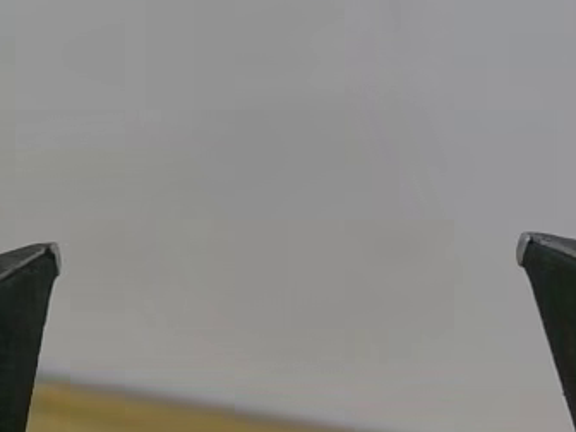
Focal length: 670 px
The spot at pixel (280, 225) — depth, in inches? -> about 9.3 in
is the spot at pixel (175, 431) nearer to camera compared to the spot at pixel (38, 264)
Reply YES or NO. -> NO
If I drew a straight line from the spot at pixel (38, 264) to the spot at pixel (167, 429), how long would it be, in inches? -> about 7.7 in
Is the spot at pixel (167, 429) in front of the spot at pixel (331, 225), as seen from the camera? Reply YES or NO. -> NO
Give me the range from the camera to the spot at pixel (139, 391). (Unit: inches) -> about 11.2 in
